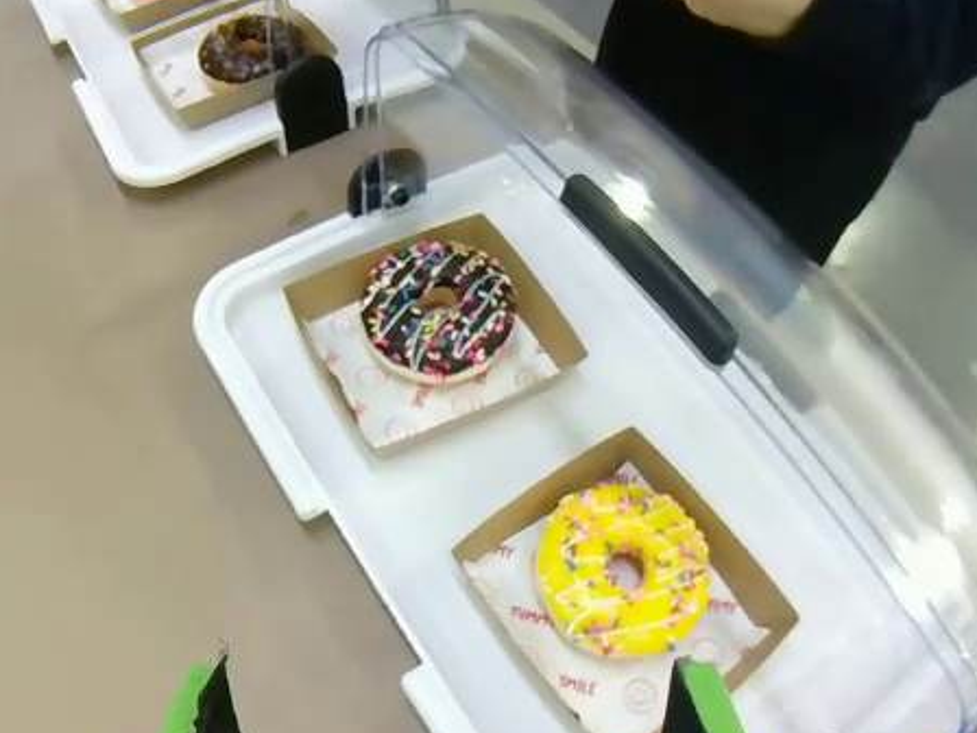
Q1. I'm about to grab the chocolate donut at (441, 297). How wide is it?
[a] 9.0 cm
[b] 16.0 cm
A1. a

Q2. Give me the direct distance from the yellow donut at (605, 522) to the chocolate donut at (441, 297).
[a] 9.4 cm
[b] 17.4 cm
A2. b

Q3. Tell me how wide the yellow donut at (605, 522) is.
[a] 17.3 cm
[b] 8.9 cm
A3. b

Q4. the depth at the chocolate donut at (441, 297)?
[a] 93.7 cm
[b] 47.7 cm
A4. b

